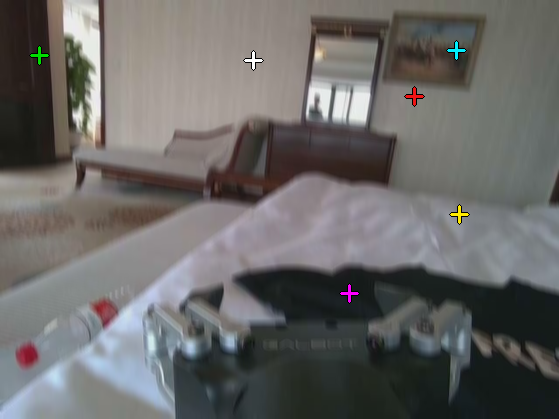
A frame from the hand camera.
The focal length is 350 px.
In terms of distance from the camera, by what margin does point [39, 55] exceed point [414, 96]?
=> ~0.62 m
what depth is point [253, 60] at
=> ~3.58 m
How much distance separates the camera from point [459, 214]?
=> ~1.20 m
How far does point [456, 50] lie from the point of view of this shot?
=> ~3.18 m
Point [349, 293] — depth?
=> ~0.50 m
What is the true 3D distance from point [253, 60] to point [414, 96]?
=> ~1.67 m
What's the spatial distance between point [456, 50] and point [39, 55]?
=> ~4.52 m
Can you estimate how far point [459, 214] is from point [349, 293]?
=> ~0.89 m
